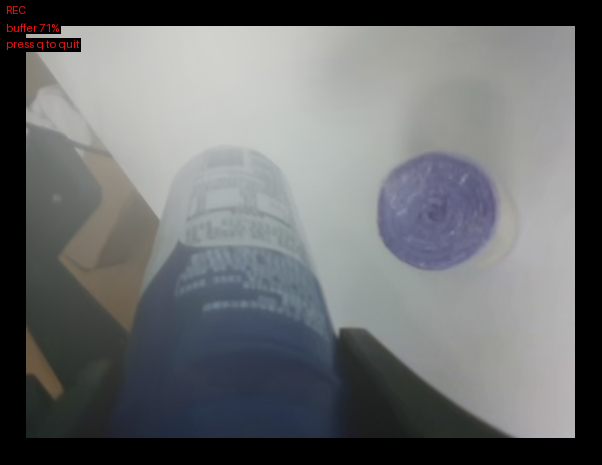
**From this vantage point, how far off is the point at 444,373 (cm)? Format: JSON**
{"estimate_cm": 36.2}

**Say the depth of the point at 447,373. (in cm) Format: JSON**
{"estimate_cm": 36.1}

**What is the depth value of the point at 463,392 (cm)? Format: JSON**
{"estimate_cm": 35.7}

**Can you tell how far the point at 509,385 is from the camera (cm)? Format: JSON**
{"estimate_cm": 35.4}

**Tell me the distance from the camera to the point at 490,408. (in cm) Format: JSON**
{"estimate_cm": 35.2}

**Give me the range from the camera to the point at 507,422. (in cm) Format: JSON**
{"estimate_cm": 34.8}

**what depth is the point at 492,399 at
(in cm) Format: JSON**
{"estimate_cm": 35.3}

